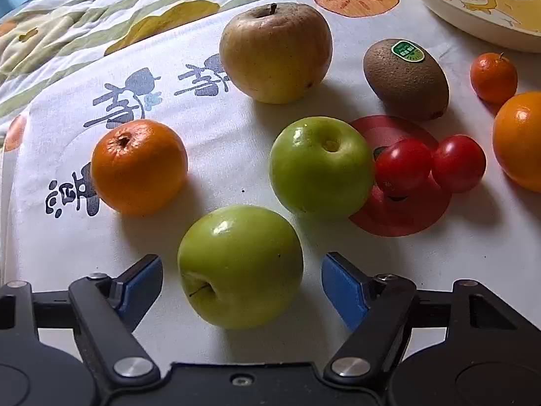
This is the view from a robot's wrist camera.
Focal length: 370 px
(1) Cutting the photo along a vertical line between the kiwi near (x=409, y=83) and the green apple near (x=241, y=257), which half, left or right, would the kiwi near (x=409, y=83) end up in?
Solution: right
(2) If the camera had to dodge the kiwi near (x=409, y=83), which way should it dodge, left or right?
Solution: left
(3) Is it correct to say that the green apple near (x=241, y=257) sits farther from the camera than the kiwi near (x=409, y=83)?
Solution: no
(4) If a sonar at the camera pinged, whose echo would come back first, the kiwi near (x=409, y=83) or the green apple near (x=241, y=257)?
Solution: the green apple
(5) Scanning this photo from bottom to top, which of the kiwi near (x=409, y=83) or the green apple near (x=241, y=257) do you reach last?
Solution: the kiwi
